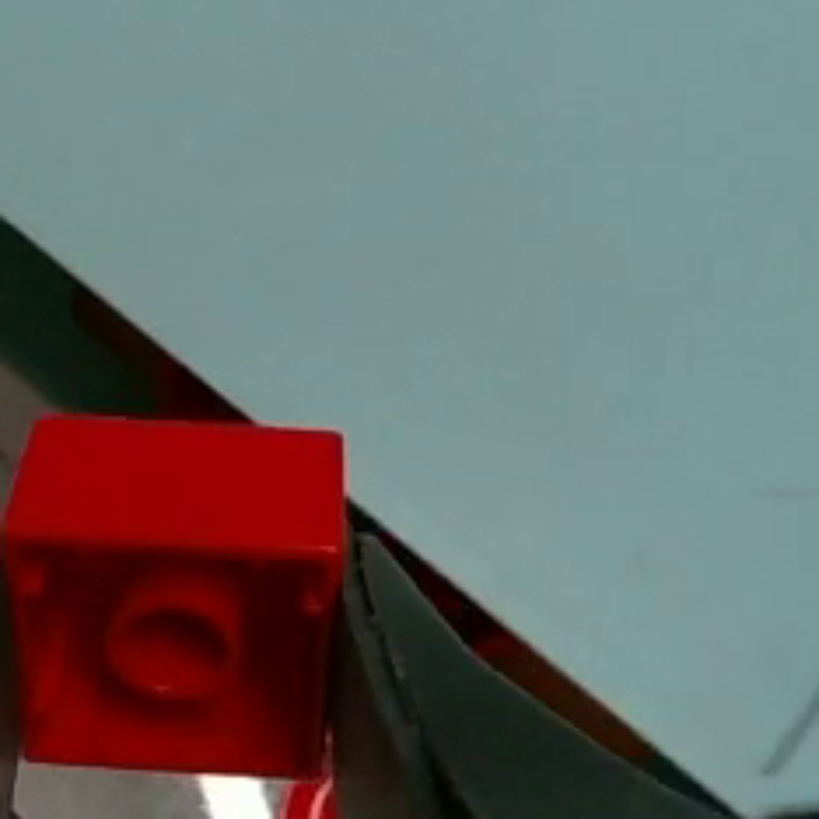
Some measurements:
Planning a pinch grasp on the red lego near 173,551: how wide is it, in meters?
0.031 m

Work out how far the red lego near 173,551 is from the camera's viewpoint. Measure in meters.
0.128 m

